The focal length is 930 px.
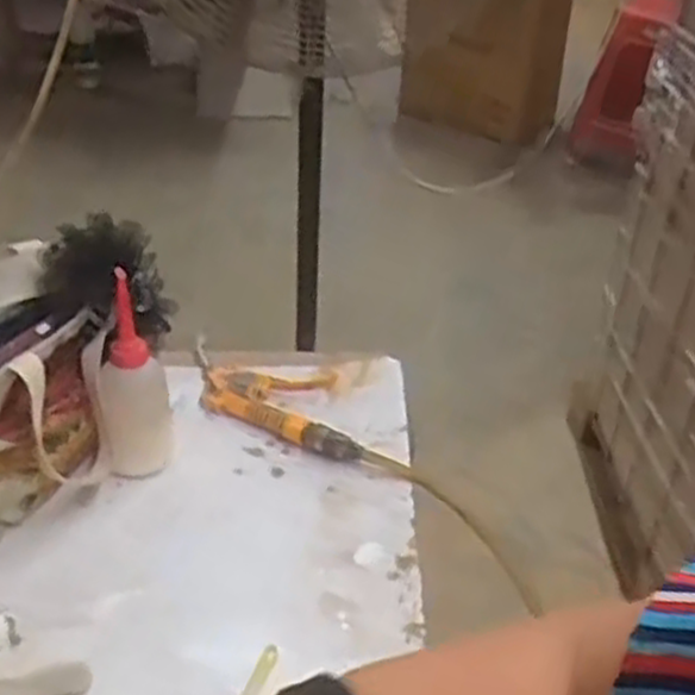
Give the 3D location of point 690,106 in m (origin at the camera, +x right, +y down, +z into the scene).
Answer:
(0.469, -0.330, 1.282)

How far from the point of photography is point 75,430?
2.481 feet

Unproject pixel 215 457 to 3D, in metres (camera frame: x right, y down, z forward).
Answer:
(-0.114, 0.095, 0.809)

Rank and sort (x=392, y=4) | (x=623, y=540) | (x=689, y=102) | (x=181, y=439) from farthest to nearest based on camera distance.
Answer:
(x=392, y=4) → (x=623, y=540) → (x=689, y=102) → (x=181, y=439)

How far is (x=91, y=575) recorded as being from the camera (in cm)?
69.3

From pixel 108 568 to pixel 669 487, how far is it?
0.904m

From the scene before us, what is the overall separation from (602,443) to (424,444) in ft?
1.281

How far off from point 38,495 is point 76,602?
10.9 centimetres

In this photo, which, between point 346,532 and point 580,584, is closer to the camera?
point 346,532

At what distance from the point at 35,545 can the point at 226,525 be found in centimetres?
14.7

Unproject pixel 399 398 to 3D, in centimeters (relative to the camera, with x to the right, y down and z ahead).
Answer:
(4.8, 4.7, 86.7)

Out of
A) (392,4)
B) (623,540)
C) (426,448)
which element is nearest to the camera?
(623,540)

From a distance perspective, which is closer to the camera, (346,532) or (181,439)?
(346,532)

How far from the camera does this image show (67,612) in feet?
2.185

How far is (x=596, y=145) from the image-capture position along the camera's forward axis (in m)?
2.456

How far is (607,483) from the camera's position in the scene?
1653 mm

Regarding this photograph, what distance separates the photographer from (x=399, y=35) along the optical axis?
2526 millimetres

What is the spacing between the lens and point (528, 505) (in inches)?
75.17

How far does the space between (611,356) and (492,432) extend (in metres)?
0.422

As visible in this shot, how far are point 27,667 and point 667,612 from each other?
47.9 cm

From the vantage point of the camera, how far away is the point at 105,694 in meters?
0.605

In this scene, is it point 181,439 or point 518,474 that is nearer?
point 181,439

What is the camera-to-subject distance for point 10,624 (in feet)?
2.143
